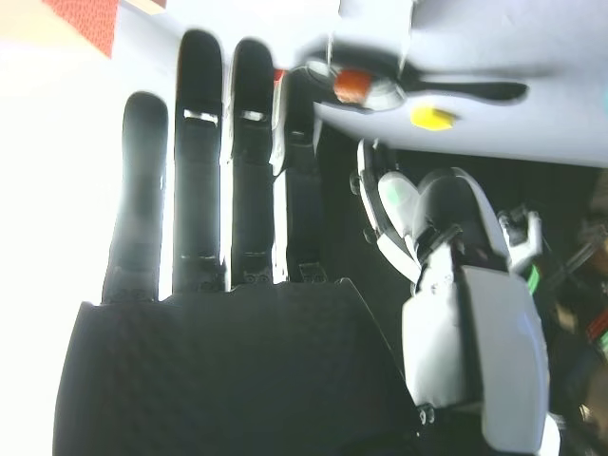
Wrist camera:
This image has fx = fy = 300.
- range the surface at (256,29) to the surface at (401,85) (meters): 0.184
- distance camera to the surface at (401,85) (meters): 0.366
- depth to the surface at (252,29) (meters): 0.343
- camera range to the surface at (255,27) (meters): 0.338
